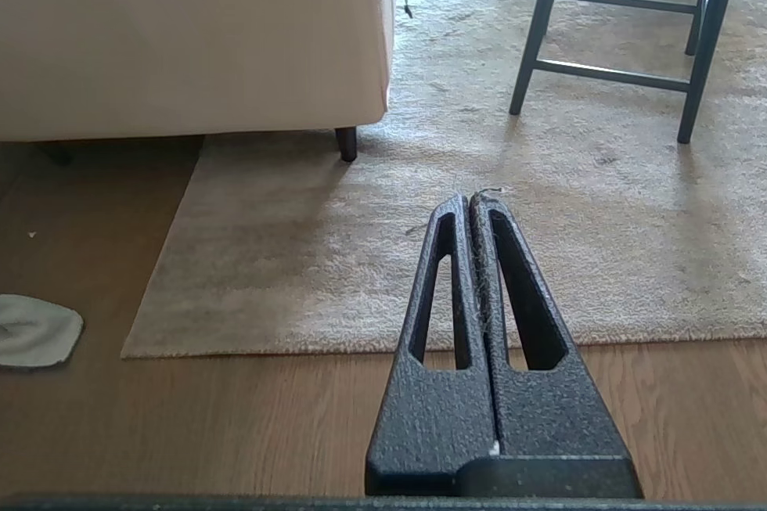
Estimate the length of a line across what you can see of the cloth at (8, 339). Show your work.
Actual size ≈ 11.7 cm
Edges: (5, 366), (15, 295)
Size in pixels = √((15 - 5)² + (366 - 295)²) = 72 px
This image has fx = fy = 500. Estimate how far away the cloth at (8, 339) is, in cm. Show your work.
Depth = focal length × actual size / size in pixels = 500 × 11.7 / 72 = 81.2 cm
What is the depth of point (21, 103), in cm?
89.0
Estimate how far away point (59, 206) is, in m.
1.048
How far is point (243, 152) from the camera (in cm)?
112.0
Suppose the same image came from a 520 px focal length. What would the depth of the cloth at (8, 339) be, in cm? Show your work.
Depth = focal length × actual size / size in pixels = 520 × 11.7 / 72 = 84.5 cm
